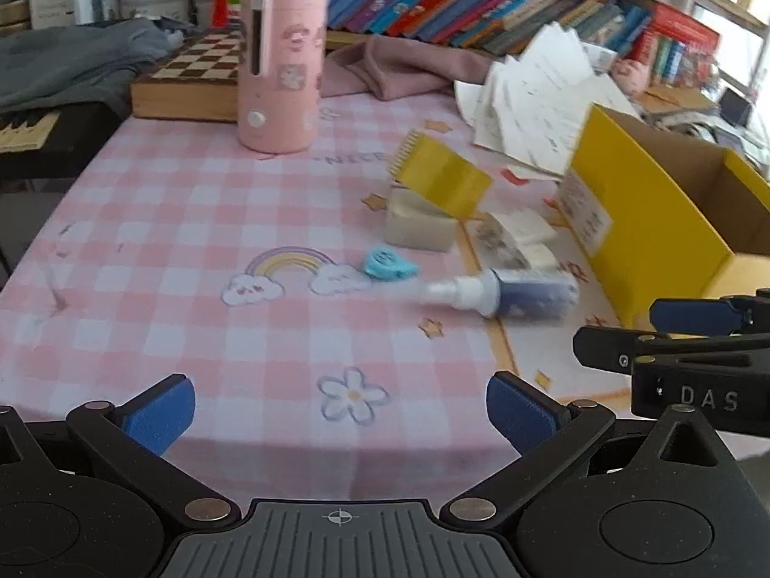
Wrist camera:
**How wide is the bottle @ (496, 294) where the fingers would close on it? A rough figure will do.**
3 centimeters

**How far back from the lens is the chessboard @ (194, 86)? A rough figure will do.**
46 centimeters

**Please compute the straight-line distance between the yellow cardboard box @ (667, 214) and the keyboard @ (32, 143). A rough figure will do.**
62 centimeters

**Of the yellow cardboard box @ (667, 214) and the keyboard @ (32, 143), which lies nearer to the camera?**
The yellow cardboard box

